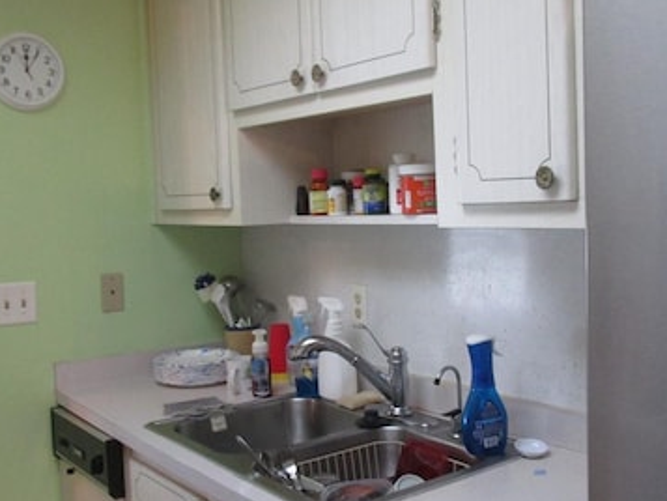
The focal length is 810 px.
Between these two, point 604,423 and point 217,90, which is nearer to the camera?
point 604,423

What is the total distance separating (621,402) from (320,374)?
4.61ft

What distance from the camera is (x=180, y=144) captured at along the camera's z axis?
2323 mm

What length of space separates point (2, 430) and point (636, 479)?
2020 millimetres

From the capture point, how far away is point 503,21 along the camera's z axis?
1.28 metres

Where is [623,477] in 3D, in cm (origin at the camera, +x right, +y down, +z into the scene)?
(25, 20, 70)

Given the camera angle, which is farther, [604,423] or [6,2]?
[6,2]

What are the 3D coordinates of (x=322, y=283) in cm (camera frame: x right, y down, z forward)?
(-3, 9, 232)

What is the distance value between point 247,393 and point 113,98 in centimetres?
97

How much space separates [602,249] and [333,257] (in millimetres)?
1592

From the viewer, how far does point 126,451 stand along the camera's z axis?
77.7 inches

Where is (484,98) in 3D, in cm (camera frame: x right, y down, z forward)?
(25, -25, 132)

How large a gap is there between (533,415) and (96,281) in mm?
1366

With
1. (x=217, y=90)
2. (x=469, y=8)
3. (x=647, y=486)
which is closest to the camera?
(x=647, y=486)

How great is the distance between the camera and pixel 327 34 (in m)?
1.70

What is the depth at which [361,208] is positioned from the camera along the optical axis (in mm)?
1874

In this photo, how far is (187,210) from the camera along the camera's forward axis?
7.64 ft

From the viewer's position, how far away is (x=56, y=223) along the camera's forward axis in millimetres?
2357

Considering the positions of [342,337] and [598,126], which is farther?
[342,337]

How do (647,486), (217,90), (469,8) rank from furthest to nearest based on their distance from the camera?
(217,90)
(469,8)
(647,486)

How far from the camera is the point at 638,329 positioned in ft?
2.22

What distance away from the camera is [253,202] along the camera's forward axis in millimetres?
2106

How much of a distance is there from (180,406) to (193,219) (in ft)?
1.79
